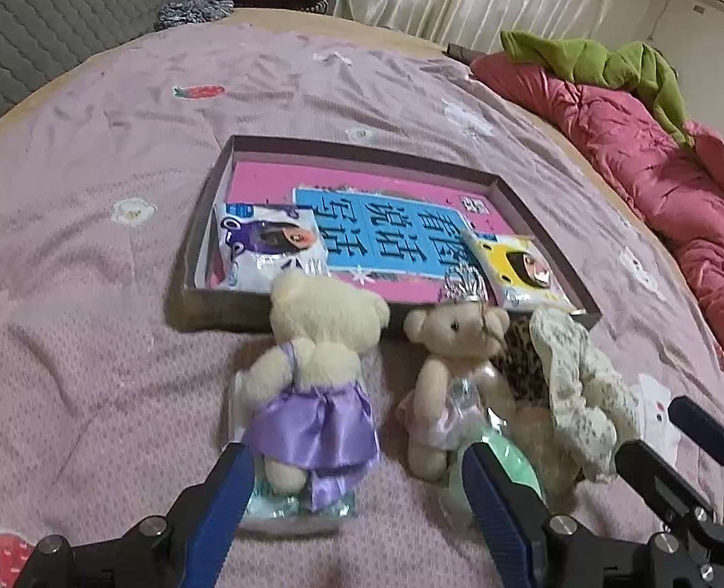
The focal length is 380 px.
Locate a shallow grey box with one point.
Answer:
[545, 238]

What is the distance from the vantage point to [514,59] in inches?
35.90

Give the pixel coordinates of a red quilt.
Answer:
[706,206]

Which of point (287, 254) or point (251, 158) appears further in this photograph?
point (251, 158)

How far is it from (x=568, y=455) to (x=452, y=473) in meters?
0.06

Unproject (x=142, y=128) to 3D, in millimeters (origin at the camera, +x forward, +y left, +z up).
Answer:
(356, 246, 198)

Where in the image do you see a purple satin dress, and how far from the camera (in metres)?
(311, 429), 0.148 metres

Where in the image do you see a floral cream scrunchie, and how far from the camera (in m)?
(582, 393), 0.183 m

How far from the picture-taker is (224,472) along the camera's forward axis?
0.09 m

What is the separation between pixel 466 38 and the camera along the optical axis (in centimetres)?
233.8

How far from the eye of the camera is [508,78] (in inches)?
37.33

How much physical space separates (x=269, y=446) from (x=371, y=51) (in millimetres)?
982

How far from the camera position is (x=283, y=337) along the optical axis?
0.564 ft

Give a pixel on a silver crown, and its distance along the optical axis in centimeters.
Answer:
(463,287), 20.8 centimeters

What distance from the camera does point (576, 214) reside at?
482mm

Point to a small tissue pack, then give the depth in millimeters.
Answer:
(297, 505), 141 millimeters

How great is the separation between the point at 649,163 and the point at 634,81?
0.36 metres

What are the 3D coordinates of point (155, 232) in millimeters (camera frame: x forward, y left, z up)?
(258, 155, 51)

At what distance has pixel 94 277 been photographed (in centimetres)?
21.8

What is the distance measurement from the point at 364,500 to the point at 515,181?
1.478ft

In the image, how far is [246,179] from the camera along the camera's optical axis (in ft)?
1.11

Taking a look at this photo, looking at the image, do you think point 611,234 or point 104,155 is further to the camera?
point 611,234

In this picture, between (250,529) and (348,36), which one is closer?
(250,529)
